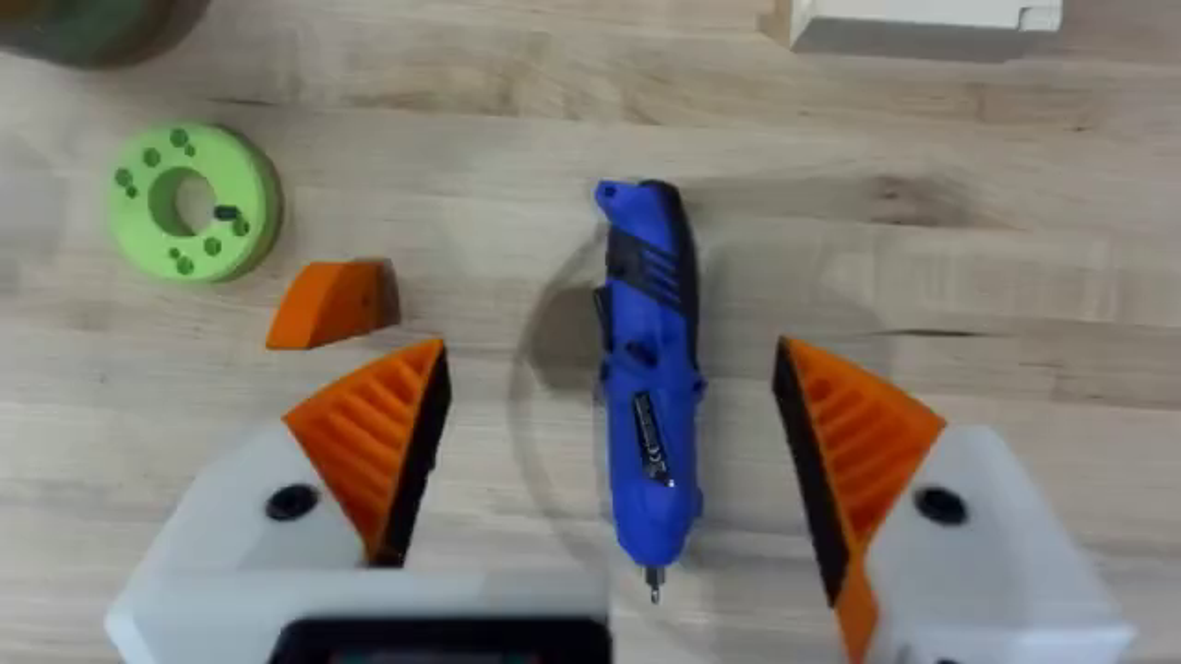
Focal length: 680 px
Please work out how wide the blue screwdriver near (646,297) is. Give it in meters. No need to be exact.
0.05 meters
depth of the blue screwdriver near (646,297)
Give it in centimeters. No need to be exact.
34 centimeters
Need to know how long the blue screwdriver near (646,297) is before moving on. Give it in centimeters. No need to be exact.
21 centimeters
